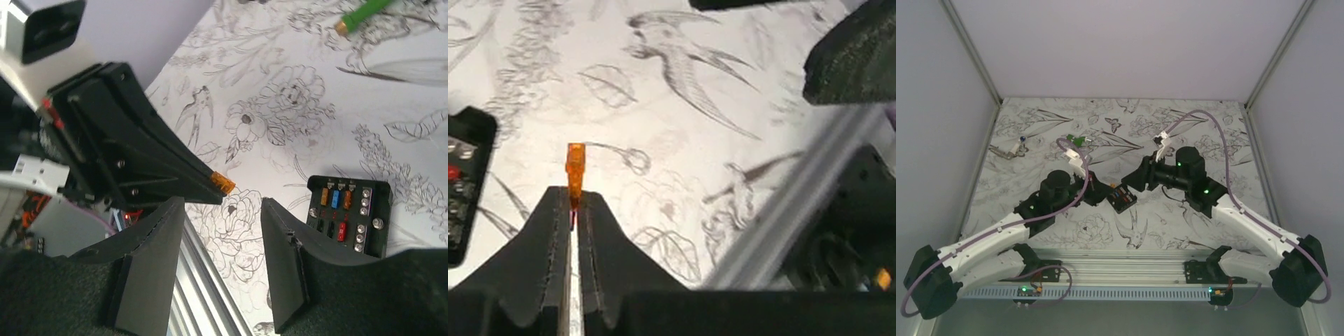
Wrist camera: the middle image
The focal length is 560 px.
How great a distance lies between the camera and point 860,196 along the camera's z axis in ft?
1.67

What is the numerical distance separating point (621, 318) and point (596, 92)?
1.217 feet

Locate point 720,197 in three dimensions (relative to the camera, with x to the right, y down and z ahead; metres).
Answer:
(0.036, 0.023, 0.451)

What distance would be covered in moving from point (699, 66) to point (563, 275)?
404 mm

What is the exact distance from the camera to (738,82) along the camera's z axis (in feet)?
1.67

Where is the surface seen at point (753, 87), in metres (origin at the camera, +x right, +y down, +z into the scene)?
(0.072, -0.073, 0.517)

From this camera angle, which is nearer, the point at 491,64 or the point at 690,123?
the point at 491,64

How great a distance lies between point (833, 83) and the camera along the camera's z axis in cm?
12.3

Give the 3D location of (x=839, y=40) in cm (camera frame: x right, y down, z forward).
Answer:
(3.4, -2.6, 11.9)

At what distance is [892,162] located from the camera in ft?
2.04

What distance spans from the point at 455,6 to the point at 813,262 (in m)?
0.34

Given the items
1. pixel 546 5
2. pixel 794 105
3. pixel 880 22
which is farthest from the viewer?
pixel 794 105

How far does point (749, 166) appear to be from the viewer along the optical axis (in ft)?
1.59

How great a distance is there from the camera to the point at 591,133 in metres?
0.39

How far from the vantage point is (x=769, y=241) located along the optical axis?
1.548 ft

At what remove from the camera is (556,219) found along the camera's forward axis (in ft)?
0.38

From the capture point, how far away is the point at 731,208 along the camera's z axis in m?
0.46

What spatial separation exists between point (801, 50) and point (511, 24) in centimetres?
32.4

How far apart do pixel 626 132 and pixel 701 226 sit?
3.59 inches

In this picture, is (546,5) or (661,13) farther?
(661,13)

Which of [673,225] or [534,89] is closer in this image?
[534,89]

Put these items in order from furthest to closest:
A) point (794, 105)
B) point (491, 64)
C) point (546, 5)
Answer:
point (794, 105) > point (546, 5) > point (491, 64)

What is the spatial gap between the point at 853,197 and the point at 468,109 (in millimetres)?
347
